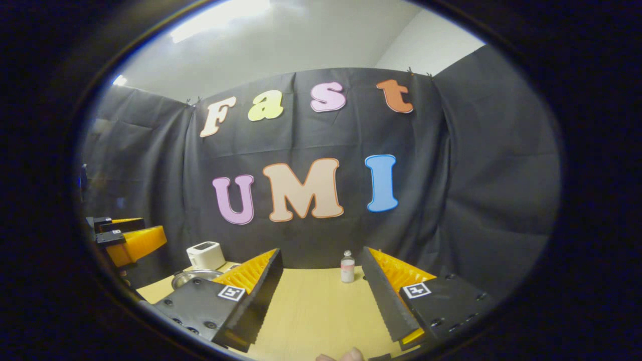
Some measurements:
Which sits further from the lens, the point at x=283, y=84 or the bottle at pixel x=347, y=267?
The point at x=283, y=84.
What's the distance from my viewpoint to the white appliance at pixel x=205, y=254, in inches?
~23.4 in.
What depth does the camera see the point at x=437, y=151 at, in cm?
~70.3 cm.
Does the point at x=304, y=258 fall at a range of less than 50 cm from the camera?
No.
